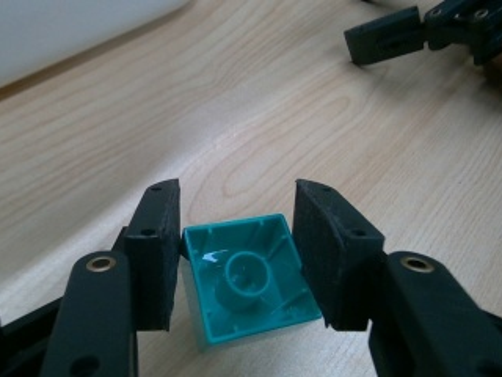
Give me the width of the teal brick, please. I need it in centimetres. Leave out the unit.
Answer: 3.3
